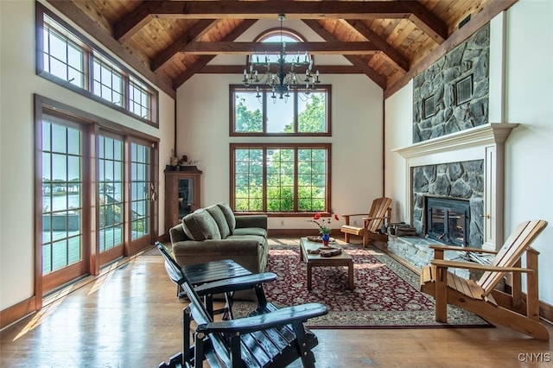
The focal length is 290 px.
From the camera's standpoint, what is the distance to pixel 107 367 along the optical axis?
1950mm

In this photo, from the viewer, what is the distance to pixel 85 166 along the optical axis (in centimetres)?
370

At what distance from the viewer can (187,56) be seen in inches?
244

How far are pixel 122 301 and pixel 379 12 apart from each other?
5.06m

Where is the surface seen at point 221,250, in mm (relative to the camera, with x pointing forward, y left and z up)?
(3062, 582, -711)

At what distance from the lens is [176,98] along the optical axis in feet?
21.5

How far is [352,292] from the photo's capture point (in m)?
3.22

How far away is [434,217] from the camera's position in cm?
465

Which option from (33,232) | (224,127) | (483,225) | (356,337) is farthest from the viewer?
(224,127)

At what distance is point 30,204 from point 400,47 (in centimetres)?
604

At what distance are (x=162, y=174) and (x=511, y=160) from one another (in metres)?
5.57

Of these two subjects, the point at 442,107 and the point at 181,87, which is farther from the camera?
the point at 181,87

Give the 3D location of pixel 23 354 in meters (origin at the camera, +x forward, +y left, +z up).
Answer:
(2.07, 1.82, -1.23)

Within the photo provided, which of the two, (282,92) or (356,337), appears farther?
(282,92)

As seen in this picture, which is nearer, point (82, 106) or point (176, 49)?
point (82, 106)

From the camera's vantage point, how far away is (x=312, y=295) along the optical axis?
314 centimetres

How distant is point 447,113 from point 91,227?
16.9ft

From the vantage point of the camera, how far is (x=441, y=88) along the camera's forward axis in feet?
14.4

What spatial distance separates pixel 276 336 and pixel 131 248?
158 inches

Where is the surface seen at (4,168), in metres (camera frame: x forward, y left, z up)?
(2.46, 2.31, 0.14)

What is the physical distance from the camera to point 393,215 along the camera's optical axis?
6008 mm

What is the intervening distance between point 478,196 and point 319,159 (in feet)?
11.7

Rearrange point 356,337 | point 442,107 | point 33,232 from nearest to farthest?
1. point 356,337
2. point 33,232
3. point 442,107
